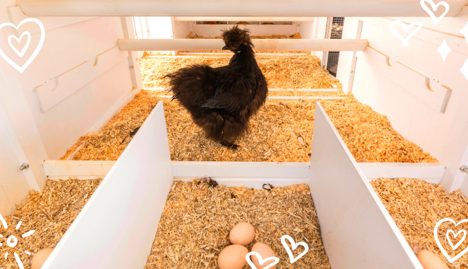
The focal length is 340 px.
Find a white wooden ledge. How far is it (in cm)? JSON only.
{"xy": [248, 169], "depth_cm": 88.0}
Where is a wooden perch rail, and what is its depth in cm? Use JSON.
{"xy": [256, 43], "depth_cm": 122.9}
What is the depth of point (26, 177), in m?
0.844
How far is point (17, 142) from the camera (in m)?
0.816
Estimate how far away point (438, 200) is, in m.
0.807
